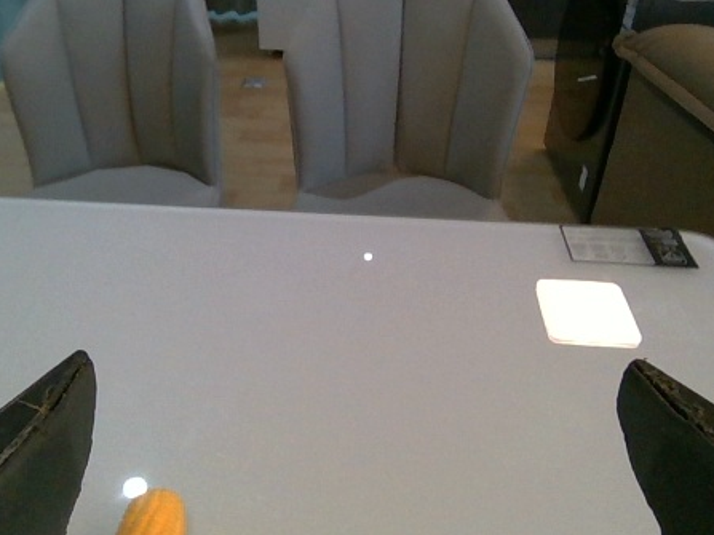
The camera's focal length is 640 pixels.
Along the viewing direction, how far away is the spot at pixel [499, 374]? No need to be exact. 60 centimetres.
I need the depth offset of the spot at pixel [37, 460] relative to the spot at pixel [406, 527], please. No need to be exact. -38 centimetres.
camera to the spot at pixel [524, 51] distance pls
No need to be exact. 114 centimetres.
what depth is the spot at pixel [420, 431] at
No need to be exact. 54 centimetres.
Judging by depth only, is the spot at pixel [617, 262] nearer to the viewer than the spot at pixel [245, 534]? Nope.
